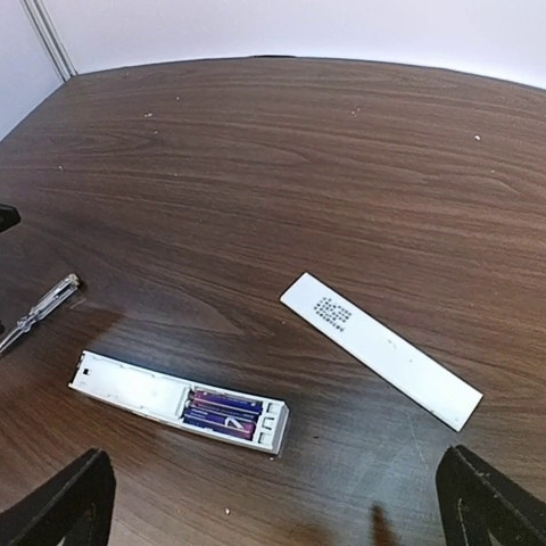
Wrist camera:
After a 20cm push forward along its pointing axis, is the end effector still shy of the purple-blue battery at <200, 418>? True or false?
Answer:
False
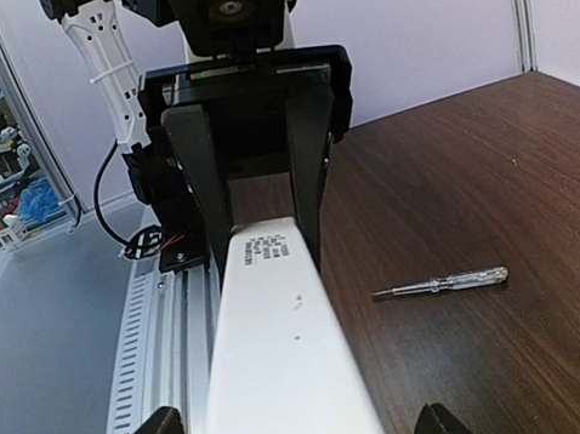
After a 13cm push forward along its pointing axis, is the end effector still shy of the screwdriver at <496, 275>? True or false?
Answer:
True
